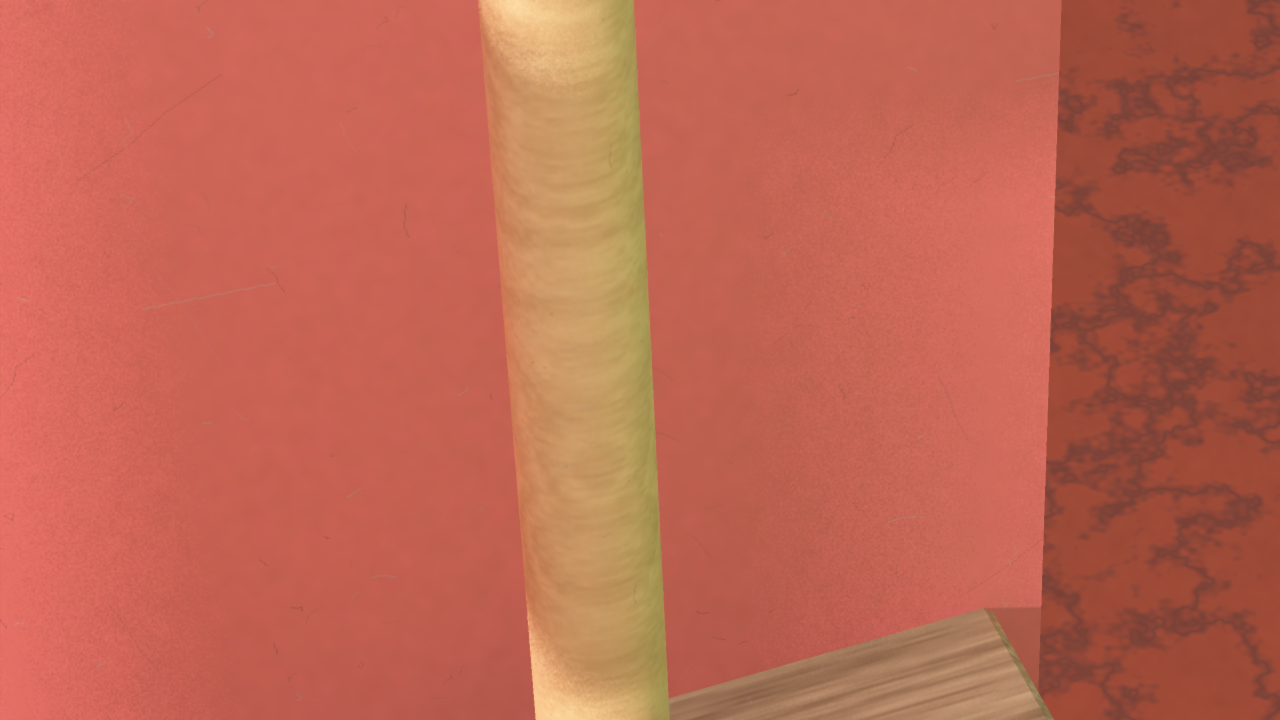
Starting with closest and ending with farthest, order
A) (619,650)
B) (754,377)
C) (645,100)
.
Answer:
(619,650), (645,100), (754,377)

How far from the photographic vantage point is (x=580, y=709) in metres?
0.666

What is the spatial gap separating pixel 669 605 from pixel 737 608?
1.4 centimetres

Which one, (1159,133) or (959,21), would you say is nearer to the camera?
(959,21)

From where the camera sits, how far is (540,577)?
0.650 meters

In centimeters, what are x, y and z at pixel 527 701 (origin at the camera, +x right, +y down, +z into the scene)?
(-2.1, 6.3, 83.9)

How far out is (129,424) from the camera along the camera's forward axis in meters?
0.759

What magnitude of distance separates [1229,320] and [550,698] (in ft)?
4.981

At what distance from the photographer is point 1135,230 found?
2.204 metres

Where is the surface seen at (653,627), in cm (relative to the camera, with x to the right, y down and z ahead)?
(0.2, 3.9, 66.0)

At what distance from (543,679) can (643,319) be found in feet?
0.236

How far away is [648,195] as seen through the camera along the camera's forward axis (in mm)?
765

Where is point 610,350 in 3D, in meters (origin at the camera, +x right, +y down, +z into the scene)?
(-0.004, -0.001, 0.617)

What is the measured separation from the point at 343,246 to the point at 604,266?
15.0 cm

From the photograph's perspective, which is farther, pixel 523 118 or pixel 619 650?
pixel 619 650

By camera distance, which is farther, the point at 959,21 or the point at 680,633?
the point at 680,633

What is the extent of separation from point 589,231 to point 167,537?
0.654 feet

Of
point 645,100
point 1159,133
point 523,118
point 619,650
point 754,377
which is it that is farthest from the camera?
point 1159,133

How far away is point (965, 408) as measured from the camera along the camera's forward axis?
2.712 ft

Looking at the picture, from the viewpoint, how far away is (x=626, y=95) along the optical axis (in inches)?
23.25

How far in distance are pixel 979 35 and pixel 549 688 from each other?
160mm

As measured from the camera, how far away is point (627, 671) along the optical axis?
661 millimetres

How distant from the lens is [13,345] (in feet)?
2.424
